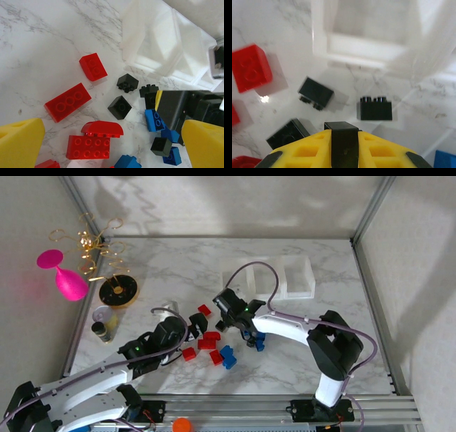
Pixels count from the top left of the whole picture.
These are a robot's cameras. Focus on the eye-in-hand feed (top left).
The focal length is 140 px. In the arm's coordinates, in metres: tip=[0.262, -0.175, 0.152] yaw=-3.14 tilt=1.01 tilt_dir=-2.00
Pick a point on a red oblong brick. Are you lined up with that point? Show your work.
Red oblong brick: at (68, 102)
Spot straight below the gripper: (60, 130)
Offset right in the picture ≈ 0.001 m
Offset up in the picture ≈ 0.040 m
Picture right, in the arm's axes = (cos(yaw), sin(yaw)) = (cos(-3.14), sin(-3.14)) = (-1.000, -0.002)
Picture up, in the arm's axes = (-sin(yaw), cos(yaw)) = (0.002, -1.000)
Move = offset right × picture right + offset up × picture up = 0.001 × (-1.000, -0.002) + 0.040 × (0.002, -1.000) = (-0.001, -0.040) m
New position = tip + move = (0.262, -0.175) + (-0.001, -0.040) = (0.261, -0.215) m
Distance to move = √((-0.001)² + (-0.040)²) = 0.040 m
Lined up (within 0.02 m)? 0.040 ≥ 0.02, so no
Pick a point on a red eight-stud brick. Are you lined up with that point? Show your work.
Red eight-stud brick: at (89, 146)
Spot straight below the gripper: (60, 130)
Offset right in the picture ≈ 0.038 m
Offset up in the picture ≈ -0.023 m
Picture right, in the arm's axes = (cos(yaw), sin(yaw)) = (cos(-3.14), sin(-3.14)) = (-1.000, -0.002)
Picture up, in the arm's axes = (-sin(yaw), cos(yaw)) = (0.002, -1.000)
Move = offset right × picture right + offset up × picture up = 0.038 × (-1.000, -0.002) + (-0.023) × (0.002, -1.000) = (-0.038, 0.023) m
New position = tip + move = (0.262, -0.175) + (-0.038, 0.023) = (0.224, -0.152) m
Distance to move = √((-0.038)² + 0.023²) = 0.044 m
Lined up (within 0.02 m)? 0.044 ≥ 0.02, so no
